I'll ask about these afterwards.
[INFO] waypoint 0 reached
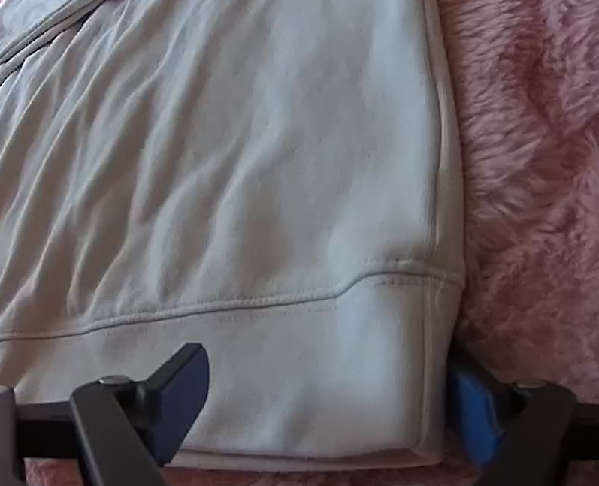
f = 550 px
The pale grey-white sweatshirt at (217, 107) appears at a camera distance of 25.2 centimeters.
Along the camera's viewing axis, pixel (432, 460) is 13.9 centimeters out.
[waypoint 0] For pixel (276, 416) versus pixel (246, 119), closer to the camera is pixel (276, 416).
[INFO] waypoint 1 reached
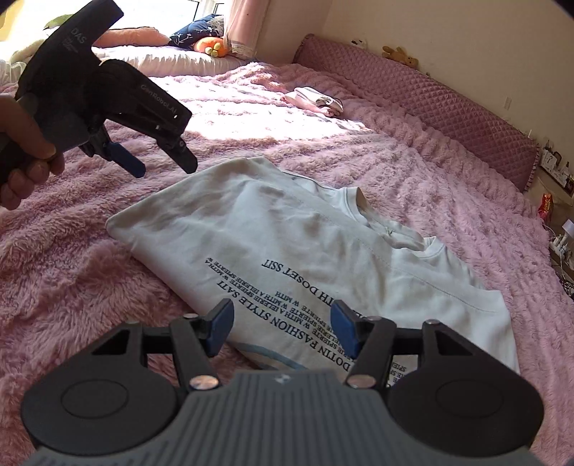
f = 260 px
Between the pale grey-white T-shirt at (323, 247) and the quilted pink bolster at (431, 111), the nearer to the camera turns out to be the pale grey-white T-shirt.
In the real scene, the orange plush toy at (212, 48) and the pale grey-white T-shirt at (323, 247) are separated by 153.3 centimeters, point to point.
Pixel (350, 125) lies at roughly 118.7 centimeters from the camera.
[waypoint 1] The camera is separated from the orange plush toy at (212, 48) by 122.7 centimeters.
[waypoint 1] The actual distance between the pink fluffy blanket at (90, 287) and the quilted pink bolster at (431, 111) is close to 199.7 centimeters.
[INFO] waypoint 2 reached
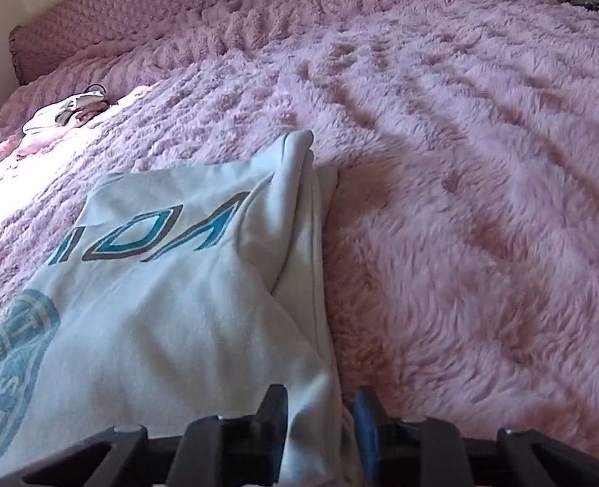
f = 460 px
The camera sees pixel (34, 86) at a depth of 160.7 centimeters.
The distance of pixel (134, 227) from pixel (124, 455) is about 29.7 centimeters.
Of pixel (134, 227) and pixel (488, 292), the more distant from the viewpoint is pixel (134, 227).
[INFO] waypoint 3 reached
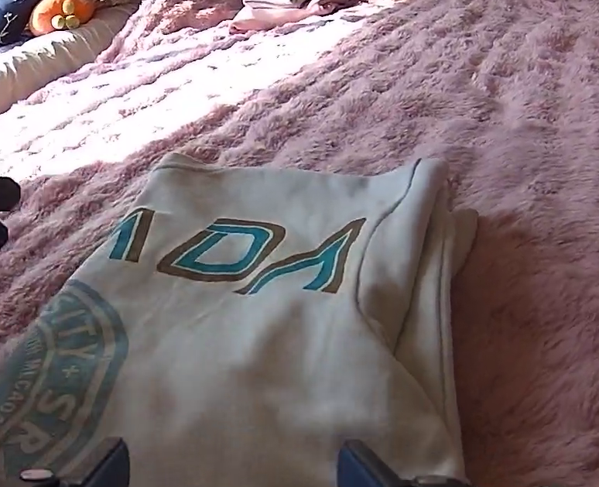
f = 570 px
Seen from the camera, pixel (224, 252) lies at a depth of 36.8 centimeters.
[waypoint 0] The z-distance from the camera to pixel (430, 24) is 19.4 centimeters.
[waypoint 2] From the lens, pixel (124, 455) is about 7.5 centimeters away.
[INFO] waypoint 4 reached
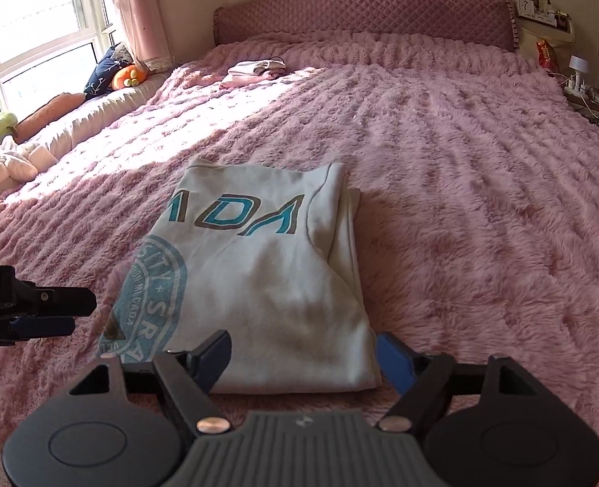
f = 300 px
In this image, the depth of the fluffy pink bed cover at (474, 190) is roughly 35.2 centimeters.
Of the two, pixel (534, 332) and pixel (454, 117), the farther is pixel (454, 117).
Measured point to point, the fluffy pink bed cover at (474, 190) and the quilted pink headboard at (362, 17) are 178.4 centimeters apart.
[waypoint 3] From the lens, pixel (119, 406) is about 24.0 centimeters away.
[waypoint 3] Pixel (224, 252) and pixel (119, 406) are 14.7 centimeters apart.
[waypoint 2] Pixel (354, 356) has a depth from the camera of 19.8 centimeters.
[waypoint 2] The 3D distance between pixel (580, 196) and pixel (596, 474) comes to 21.1 centimeters.
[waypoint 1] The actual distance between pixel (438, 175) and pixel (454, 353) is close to 118.7 centimeters.
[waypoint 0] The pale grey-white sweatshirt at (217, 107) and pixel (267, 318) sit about 11.1 centimeters from each other.
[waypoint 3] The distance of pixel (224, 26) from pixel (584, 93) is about 114.1 centimeters.
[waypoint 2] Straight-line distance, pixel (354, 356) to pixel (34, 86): 190.6 centimeters.
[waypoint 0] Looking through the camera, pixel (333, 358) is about 16.6 centimeters away.
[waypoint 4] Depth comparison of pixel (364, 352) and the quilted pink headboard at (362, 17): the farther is the quilted pink headboard at (362, 17).
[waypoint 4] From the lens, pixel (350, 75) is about 112.5 centimeters away.
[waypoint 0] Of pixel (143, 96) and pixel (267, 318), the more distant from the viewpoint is pixel (143, 96).
